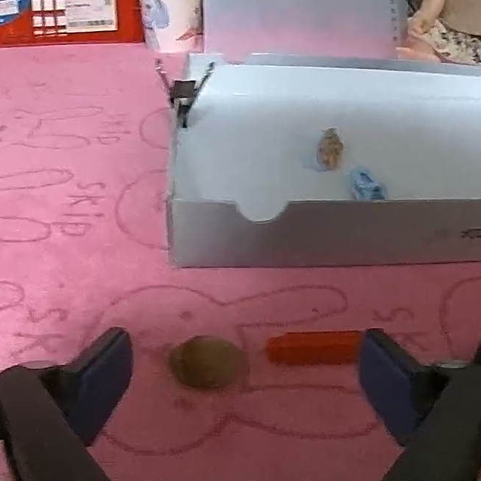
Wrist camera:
(1) Does the shallow white open-topped tray at (439, 134) appear to the left or to the right of the brown round nut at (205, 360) in the frame?
Solution: right
(2) Ignoring horizontal offset, is the brown round nut down or up from the shallow white open-topped tray at (439, 134) in the frame?
Solution: down
(3) Moving the brown round nut so it sits at the shallow white open-topped tray at (439, 134): farther from the camera, or closer to the camera?
Solution: farther
